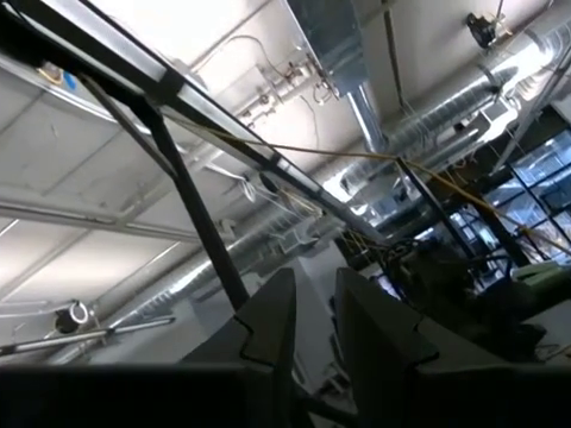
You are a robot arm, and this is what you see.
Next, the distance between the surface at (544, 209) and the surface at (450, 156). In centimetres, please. 154.7 centimetres
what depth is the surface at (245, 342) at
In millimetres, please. 65 millimetres
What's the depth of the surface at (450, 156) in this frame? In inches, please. 215.5 inches
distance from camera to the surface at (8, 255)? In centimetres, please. 351.4 centimetres
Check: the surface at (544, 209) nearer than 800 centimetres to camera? Yes
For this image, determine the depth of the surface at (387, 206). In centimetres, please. 584.8 centimetres
